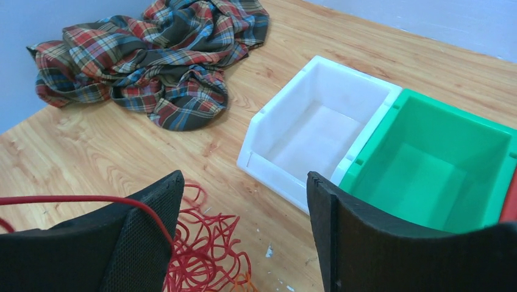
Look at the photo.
> If the gripper were to line up with the plaid cloth at (x=147, y=63), would it shift left or right?
Left.
> Estimate the distance from the fingertips to the white bin at (x=311, y=129).
10.0 inches.
> Tell me the along-axis distance from the gripper's tips to the plaid cloth at (x=147, y=63).
10.8 inches.
